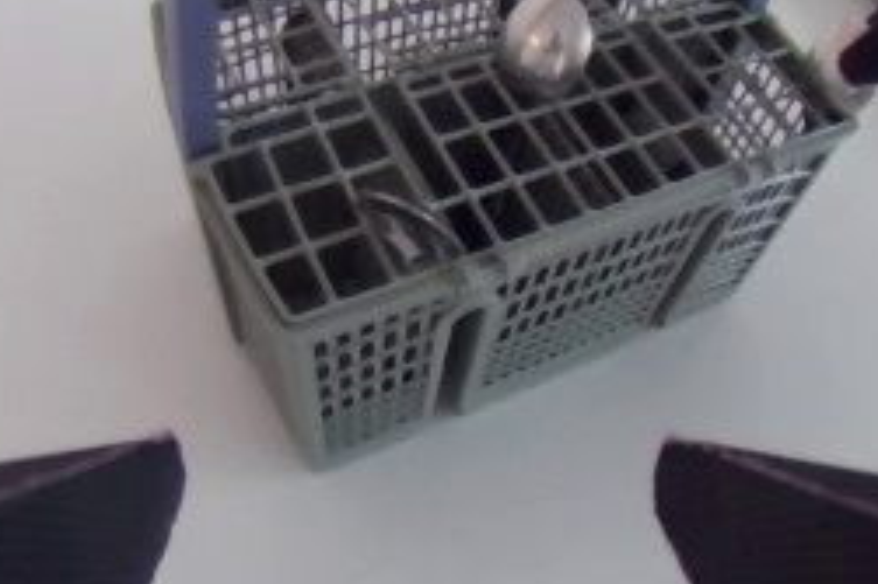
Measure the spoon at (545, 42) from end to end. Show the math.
Real span ≈ 3.3 cm
Edge pixels: (513, 76), (587, 1)
Span in the image = √((587 - 513)² + (76 - 1)²) = 105 px
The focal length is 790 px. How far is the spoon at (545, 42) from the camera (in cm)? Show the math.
Distance from the camera = focal length × real span / span in the image = 790 × 3.3 / 105 = 24.8 cm
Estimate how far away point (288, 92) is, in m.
0.235
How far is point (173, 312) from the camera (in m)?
0.329
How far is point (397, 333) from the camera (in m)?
0.230
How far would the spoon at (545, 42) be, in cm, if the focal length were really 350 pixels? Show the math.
Distance from the camera = focal length × real span / span in the image = 350 × 3.3 / 105 = 11.0 cm
